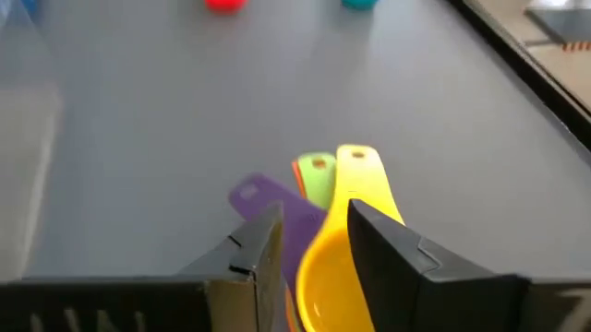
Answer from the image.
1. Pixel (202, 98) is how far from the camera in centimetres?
around 28.5 centimetres
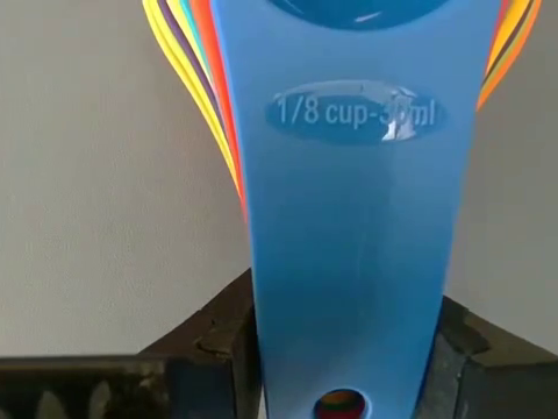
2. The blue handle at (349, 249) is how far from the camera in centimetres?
around 6.5 centimetres
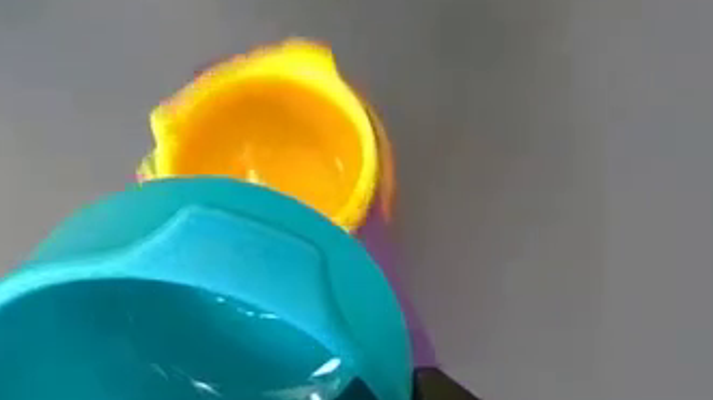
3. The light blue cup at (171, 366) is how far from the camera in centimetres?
around 12.6 centimetres
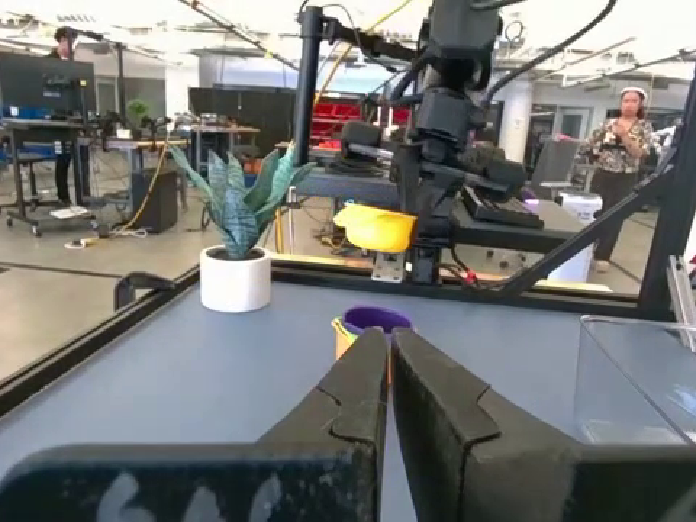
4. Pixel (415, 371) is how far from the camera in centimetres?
around 8.2 centimetres
